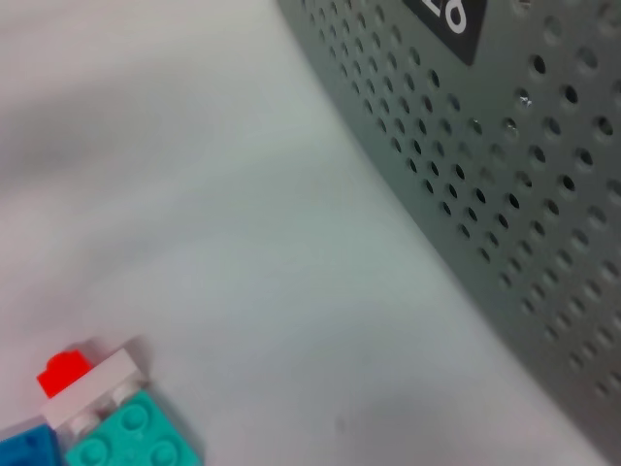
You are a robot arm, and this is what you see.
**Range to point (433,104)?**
7.0 inches

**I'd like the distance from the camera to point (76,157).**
10.2 inches

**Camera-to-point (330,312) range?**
8.7 inches

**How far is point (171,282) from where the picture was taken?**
9.0 inches

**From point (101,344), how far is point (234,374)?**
2.0 inches

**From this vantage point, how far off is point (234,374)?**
8.3 inches

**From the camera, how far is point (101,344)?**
8.5 inches

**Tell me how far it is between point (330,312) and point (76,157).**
5.2 inches

